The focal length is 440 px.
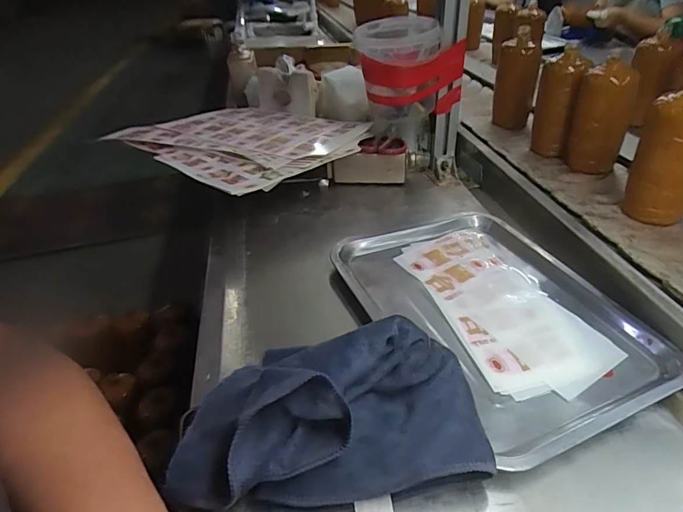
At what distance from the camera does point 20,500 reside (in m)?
0.222

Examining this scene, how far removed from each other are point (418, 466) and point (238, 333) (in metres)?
0.240

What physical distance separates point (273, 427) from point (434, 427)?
0.407ft

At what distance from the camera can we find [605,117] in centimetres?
72.9

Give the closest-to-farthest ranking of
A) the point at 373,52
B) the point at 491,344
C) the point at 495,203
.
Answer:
1. the point at 491,344
2. the point at 373,52
3. the point at 495,203

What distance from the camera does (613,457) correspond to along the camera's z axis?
0.346 metres

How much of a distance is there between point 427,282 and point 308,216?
0.248 metres

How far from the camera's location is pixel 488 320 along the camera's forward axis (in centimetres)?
47.8

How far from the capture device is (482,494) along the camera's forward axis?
0.327 m

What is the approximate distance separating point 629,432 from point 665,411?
52 mm

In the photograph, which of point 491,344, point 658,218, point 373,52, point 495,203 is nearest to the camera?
point 491,344

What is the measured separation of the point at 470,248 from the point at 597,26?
1985 millimetres

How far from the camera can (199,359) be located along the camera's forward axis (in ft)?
1.468

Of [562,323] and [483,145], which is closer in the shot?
[562,323]

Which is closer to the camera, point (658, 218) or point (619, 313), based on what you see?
point (619, 313)

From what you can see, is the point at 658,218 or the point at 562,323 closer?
the point at 562,323

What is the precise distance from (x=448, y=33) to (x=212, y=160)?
0.479 m

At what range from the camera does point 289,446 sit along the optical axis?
0.327 meters

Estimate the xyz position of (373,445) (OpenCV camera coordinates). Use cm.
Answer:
(2.5, 14.8, 34.3)

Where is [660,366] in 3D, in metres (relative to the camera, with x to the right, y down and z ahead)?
(0.313, 0.108, 0.405)

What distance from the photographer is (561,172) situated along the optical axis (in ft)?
2.495

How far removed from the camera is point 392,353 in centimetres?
37.2

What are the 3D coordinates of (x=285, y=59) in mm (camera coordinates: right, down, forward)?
(-137, -494, 1127)
